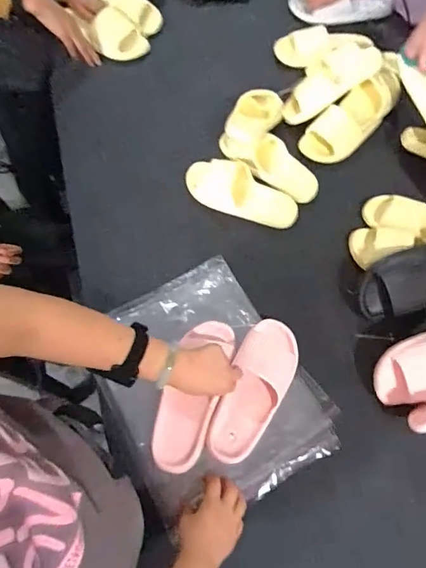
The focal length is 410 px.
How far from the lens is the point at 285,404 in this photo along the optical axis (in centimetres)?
70.9

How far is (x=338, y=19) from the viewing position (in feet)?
4.035

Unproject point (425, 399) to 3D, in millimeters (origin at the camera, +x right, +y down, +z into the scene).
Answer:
(360, 197, 667)

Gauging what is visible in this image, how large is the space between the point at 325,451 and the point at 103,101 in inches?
43.00

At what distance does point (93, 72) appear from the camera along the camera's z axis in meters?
1.165

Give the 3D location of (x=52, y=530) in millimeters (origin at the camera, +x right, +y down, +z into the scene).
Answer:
(-132, 205, 335)

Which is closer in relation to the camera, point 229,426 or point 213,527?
point 213,527

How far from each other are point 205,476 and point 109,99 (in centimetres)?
104.5

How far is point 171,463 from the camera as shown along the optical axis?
640mm

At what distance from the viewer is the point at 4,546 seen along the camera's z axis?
0.904ft

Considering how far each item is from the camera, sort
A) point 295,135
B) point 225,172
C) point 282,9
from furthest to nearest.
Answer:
point 282,9, point 295,135, point 225,172

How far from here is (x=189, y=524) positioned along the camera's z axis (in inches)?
22.07

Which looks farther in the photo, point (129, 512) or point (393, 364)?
point (393, 364)

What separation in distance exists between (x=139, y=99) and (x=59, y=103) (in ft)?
0.726

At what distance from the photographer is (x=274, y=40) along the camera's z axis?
3.817ft

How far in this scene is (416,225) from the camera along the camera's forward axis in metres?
0.871

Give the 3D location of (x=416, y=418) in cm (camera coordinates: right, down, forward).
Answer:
(33.8, 22.2, 64.9)

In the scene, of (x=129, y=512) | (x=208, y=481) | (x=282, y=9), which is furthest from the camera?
(x=282, y=9)

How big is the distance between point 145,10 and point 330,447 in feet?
3.887

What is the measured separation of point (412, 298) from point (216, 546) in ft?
1.800

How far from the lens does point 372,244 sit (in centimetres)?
84.2

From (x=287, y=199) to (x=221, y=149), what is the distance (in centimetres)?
21.2

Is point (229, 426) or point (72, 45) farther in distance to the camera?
point (72, 45)
